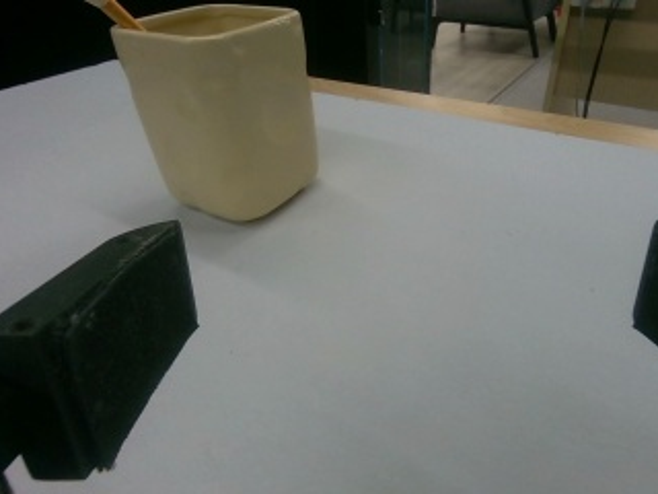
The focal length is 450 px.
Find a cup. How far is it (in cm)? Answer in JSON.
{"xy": [214, 62], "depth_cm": 21.8}
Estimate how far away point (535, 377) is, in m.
0.184
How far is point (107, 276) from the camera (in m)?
0.067
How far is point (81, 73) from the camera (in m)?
0.573
